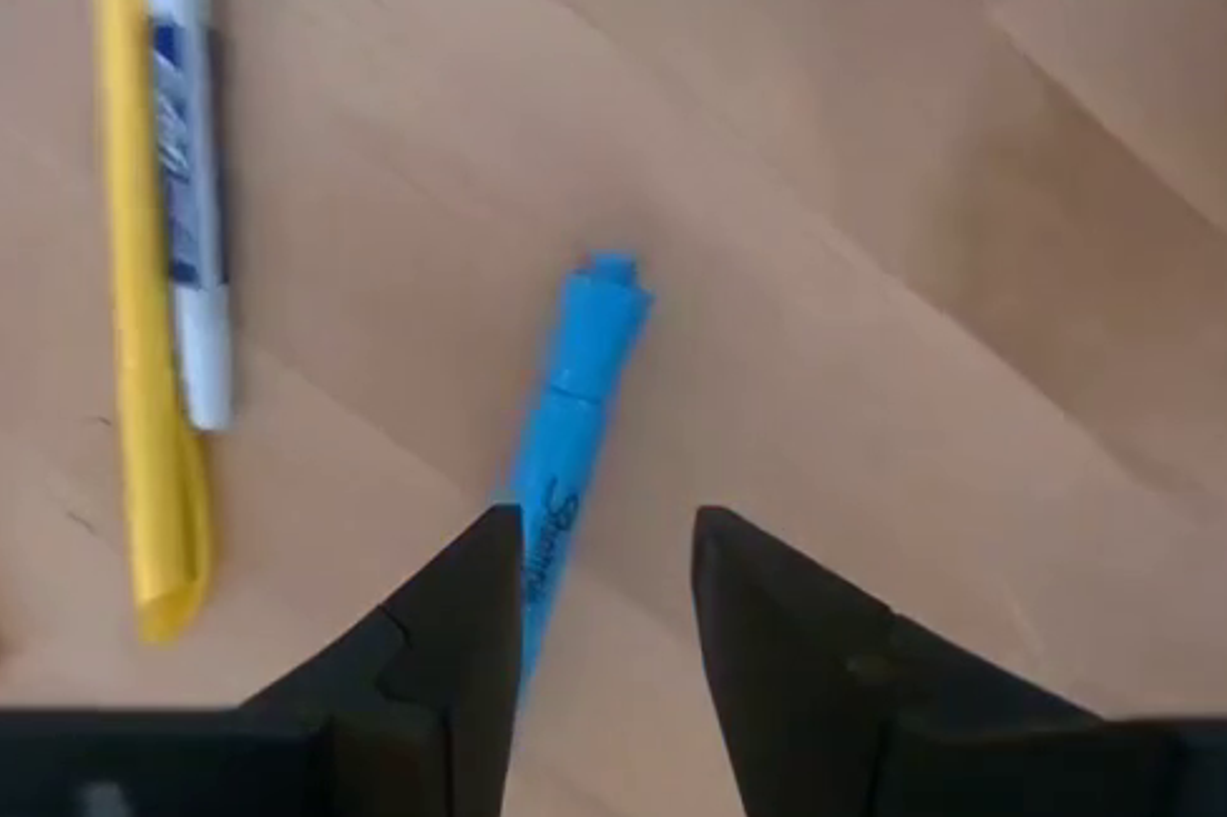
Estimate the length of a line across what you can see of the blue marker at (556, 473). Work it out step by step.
Physical span ≈ 1.6 cm
Edge pixels: (516, 460), (590, 484)
Apparent span = √((590 − 516)² + (484 − 460)²) = 78 px
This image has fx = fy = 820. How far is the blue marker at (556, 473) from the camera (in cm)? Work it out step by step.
Distance = focal length × physical span / apparent span = 820 × 1.6 / 78 = 16.8 cm
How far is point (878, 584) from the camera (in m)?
0.186
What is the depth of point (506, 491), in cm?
18.0
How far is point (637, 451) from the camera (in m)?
0.178
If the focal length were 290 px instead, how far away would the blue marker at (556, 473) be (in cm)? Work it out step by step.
Distance = focal length × physical span / apparent span = 290 × 1.6 / 78 = 5.9 cm
